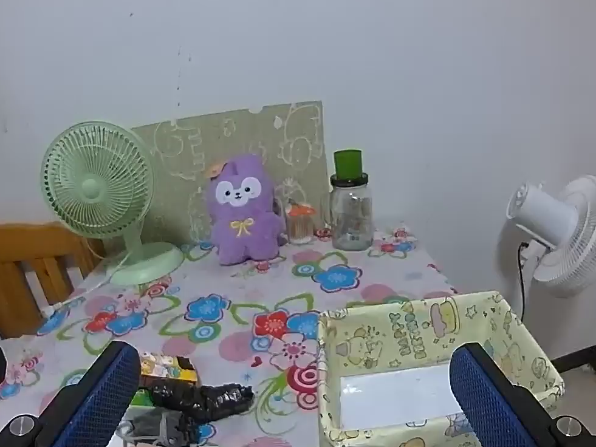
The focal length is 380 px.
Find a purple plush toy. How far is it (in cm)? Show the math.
Position in the image: (248, 226)
Edges: (209, 212), (272, 205)
Size in pixels = sqrt((272 - 209)^2 + (212 - 205)^2) = 63 px
Physical size: about 12.8 cm
Depth = focal length * physical size / size in pixels = 380 * 12.8 / 63 = 77.2 cm
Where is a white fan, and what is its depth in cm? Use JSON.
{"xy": [575, 229], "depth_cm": 64.3}
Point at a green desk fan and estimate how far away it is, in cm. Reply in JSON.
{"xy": [96, 172], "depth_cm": 56.6}
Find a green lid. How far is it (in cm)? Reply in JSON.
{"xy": [349, 158], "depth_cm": 66.7}
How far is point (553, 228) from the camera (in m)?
0.672
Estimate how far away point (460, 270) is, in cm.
91.5
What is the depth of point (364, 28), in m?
0.695
